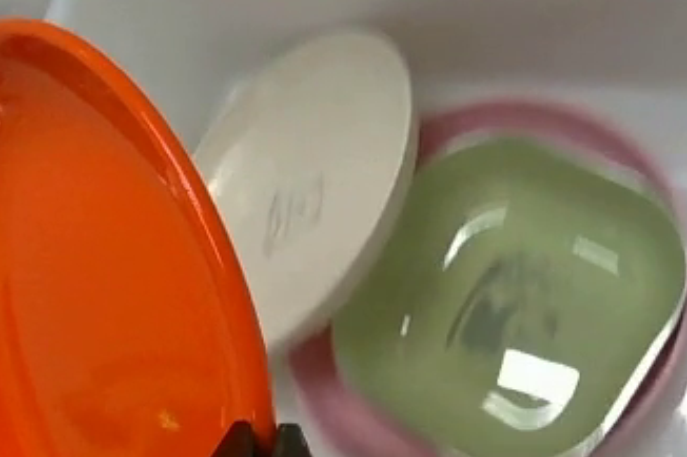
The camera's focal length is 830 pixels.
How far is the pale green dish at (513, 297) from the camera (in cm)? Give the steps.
True size ≈ 14.0 cm
Opposite edges: (435, 451), (594, 168)
Size in the image = √((594 - 435)² + (451 - 168)²) = 325 px
Distance from the camera = focal length × true size / size in the image = 830 × 14.0 / 325 = 35.8 cm
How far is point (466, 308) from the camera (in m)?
0.40
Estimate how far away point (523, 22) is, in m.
0.39
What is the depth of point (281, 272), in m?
0.44
